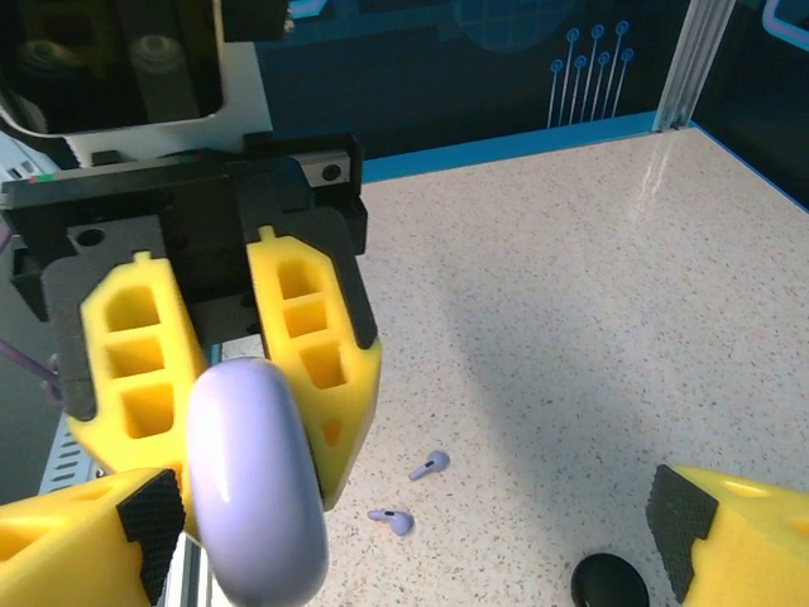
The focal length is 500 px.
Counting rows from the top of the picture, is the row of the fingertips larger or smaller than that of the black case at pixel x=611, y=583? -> Smaller.
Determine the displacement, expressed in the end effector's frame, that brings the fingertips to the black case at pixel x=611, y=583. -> Right 5.3 inches, then down 9.4 inches, then forward 5.7 inches.
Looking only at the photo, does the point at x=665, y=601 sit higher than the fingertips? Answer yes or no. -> No.
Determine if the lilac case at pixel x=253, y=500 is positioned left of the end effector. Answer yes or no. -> Yes.
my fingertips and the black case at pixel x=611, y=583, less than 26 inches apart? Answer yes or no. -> Yes.
